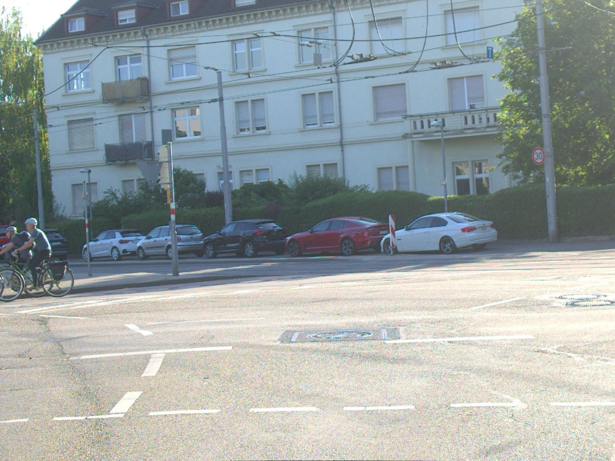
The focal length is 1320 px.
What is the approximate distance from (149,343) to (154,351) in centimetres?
92

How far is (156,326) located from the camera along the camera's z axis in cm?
1614

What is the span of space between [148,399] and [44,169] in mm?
67696

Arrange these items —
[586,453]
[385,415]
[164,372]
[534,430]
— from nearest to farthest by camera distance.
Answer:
[586,453] < [534,430] < [385,415] < [164,372]

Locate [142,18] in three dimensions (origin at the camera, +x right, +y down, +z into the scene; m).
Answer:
(-9.86, -12.60, 78.70)

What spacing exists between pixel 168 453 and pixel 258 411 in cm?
148

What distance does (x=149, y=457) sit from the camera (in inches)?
313

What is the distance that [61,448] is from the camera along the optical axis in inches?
330

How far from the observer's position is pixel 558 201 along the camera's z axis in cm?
4524

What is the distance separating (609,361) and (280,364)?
2.95 m

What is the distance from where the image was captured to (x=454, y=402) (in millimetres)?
9678

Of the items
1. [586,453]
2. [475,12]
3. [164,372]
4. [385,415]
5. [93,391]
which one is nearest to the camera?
[586,453]

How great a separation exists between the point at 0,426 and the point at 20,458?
1343mm

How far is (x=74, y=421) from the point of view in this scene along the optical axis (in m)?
9.38

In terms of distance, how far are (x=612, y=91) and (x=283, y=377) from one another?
125 ft

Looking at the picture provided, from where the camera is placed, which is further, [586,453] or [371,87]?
[371,87]

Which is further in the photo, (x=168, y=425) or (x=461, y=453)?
(x=168, y=425)

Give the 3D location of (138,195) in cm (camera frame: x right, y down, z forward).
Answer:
(-878, -182, 6873)

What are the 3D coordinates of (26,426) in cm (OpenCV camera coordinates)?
(-200, 138, 937)

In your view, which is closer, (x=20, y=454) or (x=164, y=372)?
(x=20, y=454)

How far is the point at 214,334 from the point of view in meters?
14.8

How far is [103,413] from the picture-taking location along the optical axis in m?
9.66

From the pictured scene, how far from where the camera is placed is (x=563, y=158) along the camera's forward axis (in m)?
44.8
